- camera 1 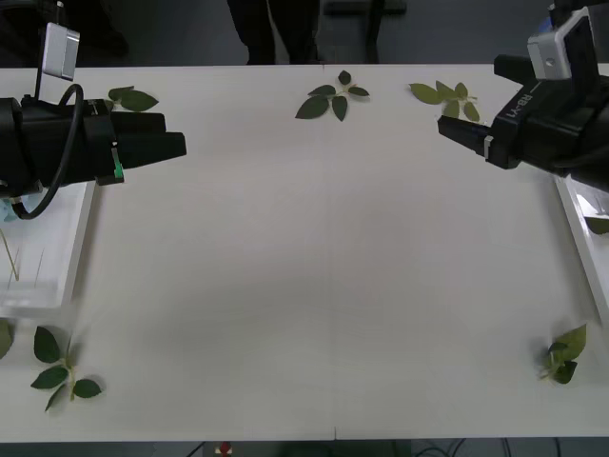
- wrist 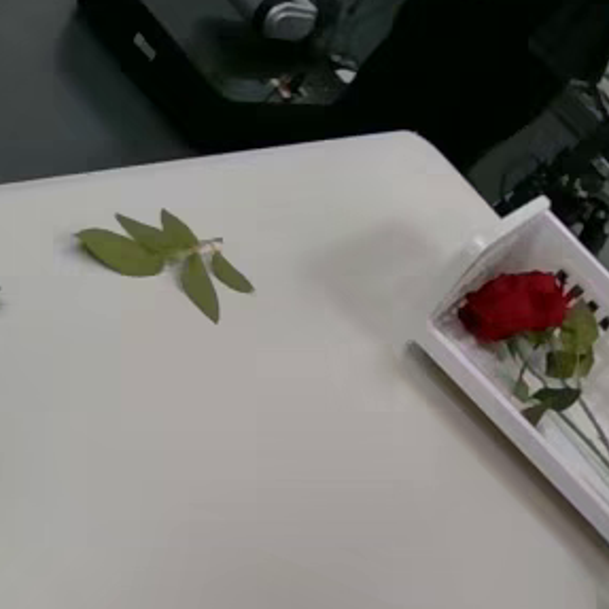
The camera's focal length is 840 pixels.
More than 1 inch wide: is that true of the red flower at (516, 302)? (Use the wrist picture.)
yep

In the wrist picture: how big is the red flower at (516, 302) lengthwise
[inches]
Estimated 4.8 inches.

